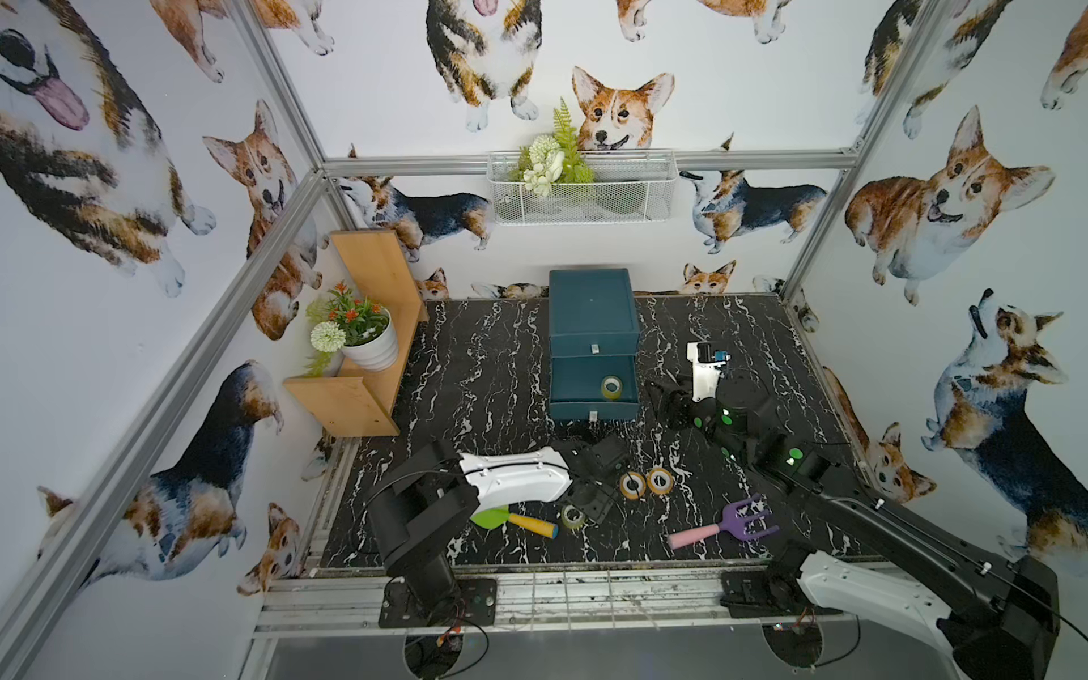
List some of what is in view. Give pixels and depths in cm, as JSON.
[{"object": "wooden corner shelf", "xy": [353, 402], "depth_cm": 83.4}, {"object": "purple pink toy fork", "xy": [735, 523], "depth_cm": 83.9}, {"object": "white potted flower plant", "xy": [341, 324], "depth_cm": 88.6}, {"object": "green fern white flowers", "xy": [548, 160], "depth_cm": 80.7}]
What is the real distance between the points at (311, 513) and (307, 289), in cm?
47.7
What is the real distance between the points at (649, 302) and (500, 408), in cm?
53.0
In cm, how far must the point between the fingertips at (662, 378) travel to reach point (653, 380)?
4.5
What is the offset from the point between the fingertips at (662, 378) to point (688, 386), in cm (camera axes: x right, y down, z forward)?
2.0, 0.3, -9.4
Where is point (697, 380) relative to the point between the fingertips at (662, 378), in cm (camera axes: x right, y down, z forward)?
3.3, -0.7, -10.0
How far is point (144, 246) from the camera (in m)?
0.55
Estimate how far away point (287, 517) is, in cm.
81.7
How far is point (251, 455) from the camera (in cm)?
72.3
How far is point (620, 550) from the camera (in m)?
0.81
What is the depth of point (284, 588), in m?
0.78
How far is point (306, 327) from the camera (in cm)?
86.1
